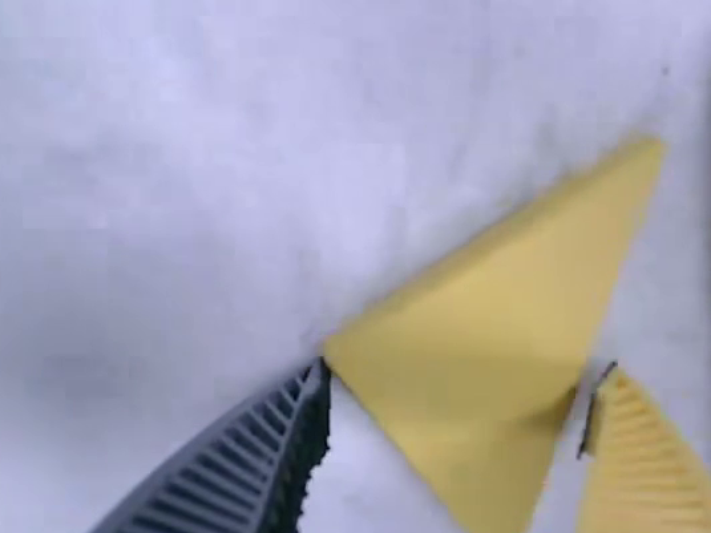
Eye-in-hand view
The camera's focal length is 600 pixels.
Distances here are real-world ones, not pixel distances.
distance from point column 160, row 188 to point column 168, row 472? Roughly is fine. 2 inches
Length of the straight line joining point column 344, row 128 and point column 610, row 250? Roughly is fine. 2 inches
Where along the depth axis is point column 210, row 69, counting from the camera? Roughly is fine. 4 inches
How far off is point column 344, row 128 from whoever took this picture? Roughly is fine. 4 inches
is point column 176, row 279 closer than 2.3 inches to the camera Nope
How far does the camera sit from point column 168, row 472? Roughly is fine. 4 inches
